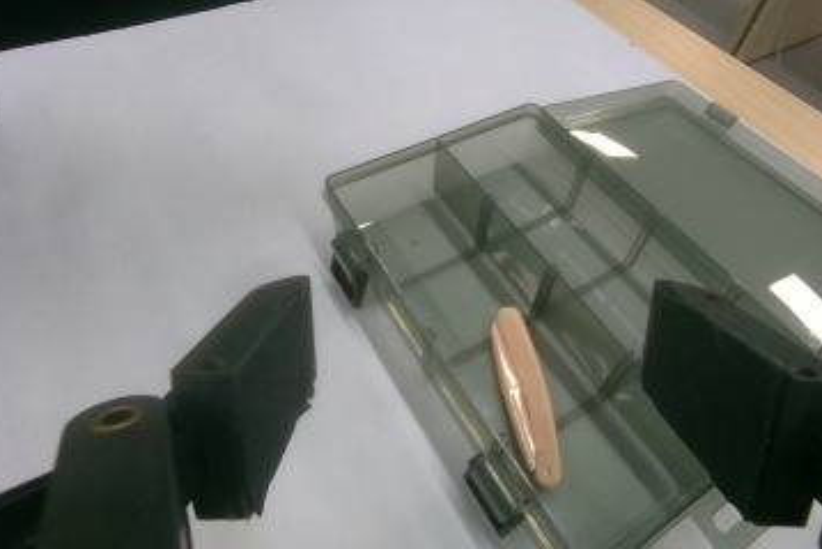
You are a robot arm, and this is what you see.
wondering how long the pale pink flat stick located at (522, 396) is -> roughly 7.9 cm
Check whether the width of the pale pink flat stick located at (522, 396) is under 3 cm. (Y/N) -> Y
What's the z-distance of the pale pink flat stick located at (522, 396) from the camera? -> roughly 21.3 cm
